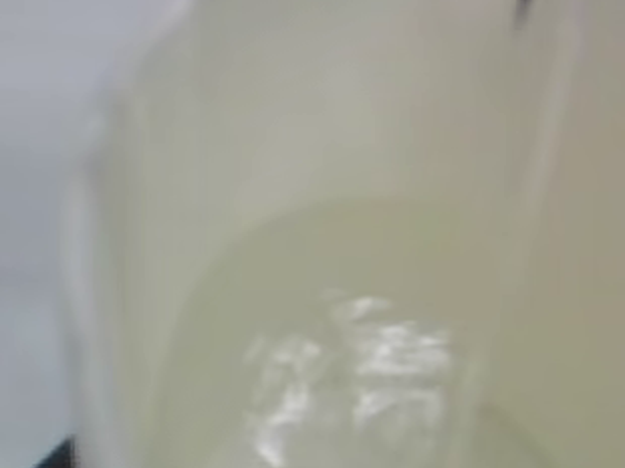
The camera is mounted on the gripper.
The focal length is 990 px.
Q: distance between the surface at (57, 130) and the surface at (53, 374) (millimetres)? 80
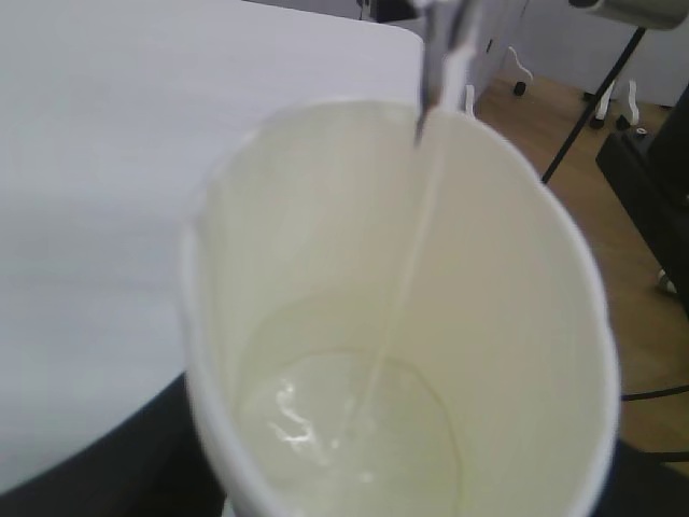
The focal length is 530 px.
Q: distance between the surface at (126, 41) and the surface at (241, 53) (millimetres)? 81
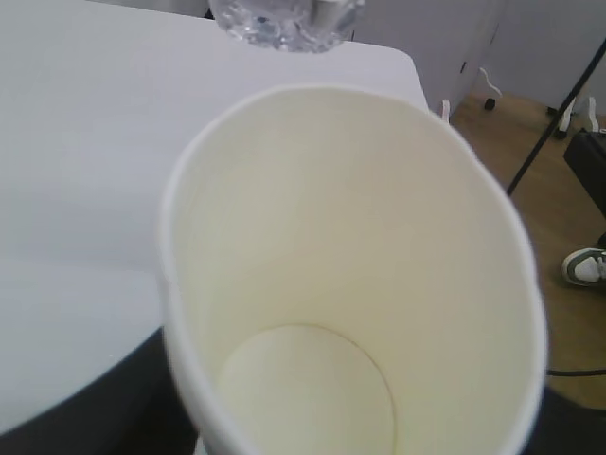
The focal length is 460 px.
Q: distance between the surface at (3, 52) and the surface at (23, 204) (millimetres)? 200
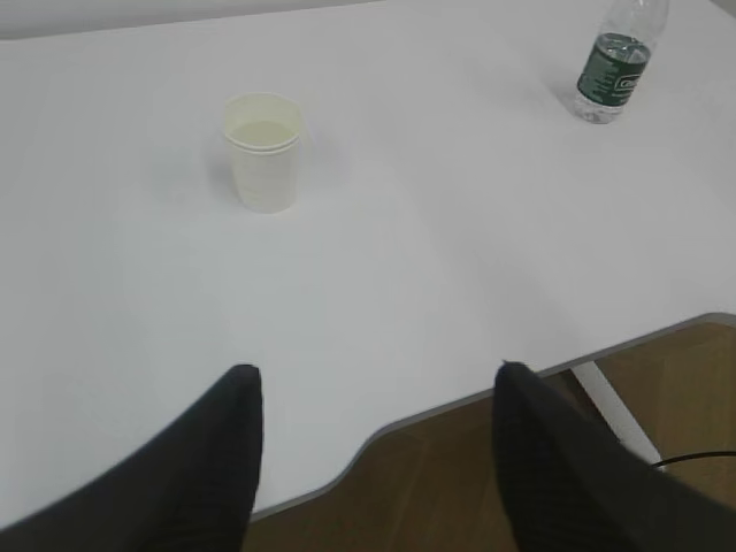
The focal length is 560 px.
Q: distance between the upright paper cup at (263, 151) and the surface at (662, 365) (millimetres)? 1213
